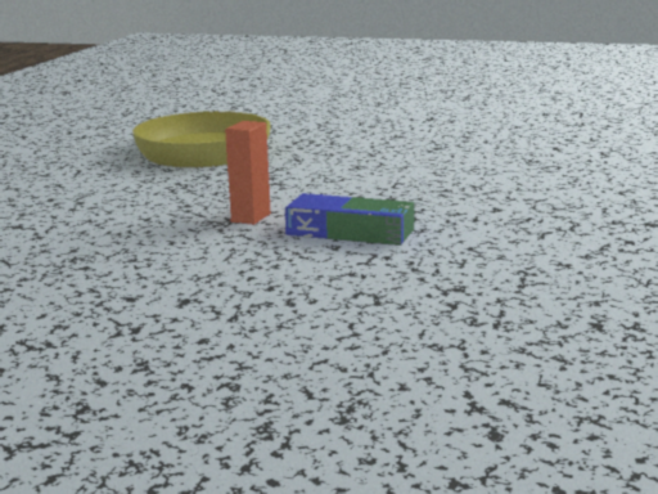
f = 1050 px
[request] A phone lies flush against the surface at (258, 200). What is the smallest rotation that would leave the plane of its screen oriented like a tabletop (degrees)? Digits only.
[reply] 90
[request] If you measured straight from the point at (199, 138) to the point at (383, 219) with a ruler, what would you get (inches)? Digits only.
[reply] 12.7
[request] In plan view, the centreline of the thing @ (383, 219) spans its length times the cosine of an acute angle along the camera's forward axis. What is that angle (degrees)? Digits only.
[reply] 70
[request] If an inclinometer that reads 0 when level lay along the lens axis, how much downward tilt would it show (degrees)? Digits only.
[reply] 20
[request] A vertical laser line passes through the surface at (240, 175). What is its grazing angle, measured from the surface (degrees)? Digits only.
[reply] 0
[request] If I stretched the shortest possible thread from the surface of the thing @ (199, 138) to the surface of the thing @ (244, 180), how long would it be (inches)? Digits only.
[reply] 4.8
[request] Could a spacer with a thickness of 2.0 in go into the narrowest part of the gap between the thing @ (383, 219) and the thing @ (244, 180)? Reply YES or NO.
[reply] NO
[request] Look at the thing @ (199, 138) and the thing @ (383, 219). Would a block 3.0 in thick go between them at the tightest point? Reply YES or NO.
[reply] YES
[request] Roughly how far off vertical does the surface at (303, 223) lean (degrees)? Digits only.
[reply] 0
